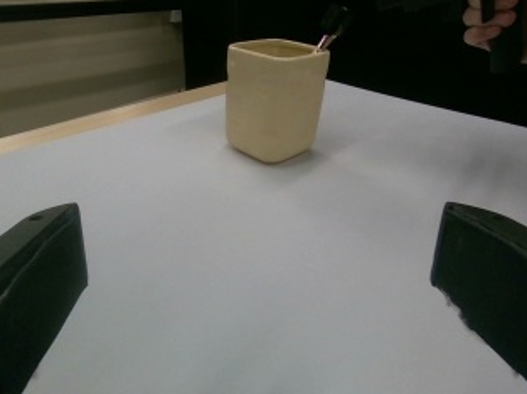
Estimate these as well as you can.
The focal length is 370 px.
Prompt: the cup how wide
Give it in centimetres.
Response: roughly 9.7 cm

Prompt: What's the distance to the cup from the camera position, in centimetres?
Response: The cup sits about 34.5 cm away.

